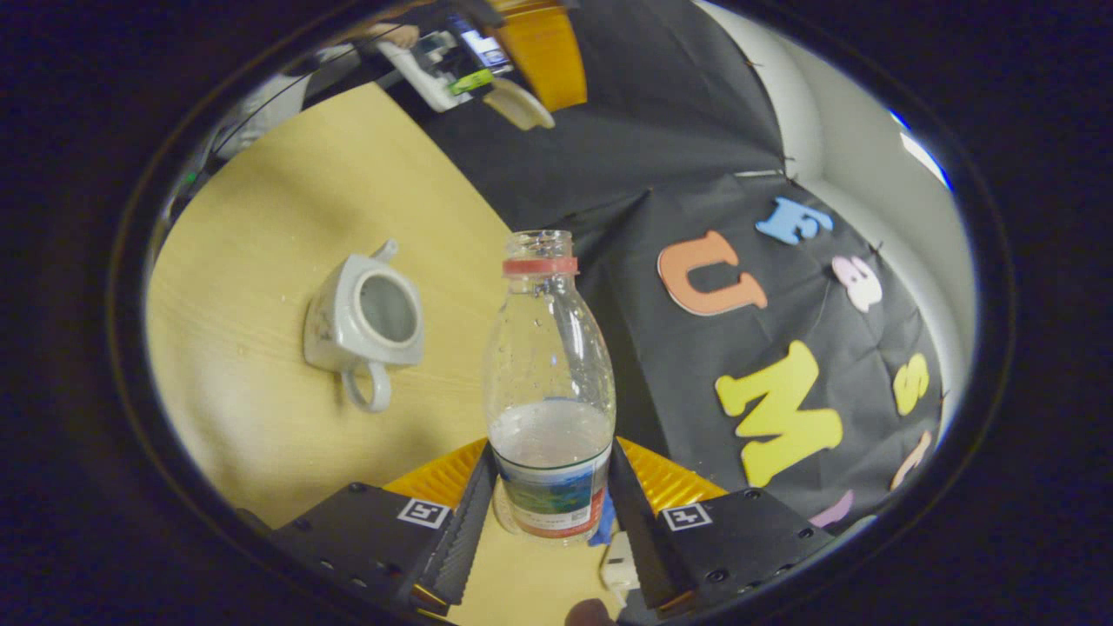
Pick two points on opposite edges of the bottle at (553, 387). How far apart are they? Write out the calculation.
Physical size ≈ 5.1 cm
Edge pixels: (484, 393), (613, 382)
Apparent size = √((613 - 484)² + (393 - 382)²) = 129 px
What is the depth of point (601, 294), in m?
0.77
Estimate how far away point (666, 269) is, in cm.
73.2
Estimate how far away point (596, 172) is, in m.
0.82
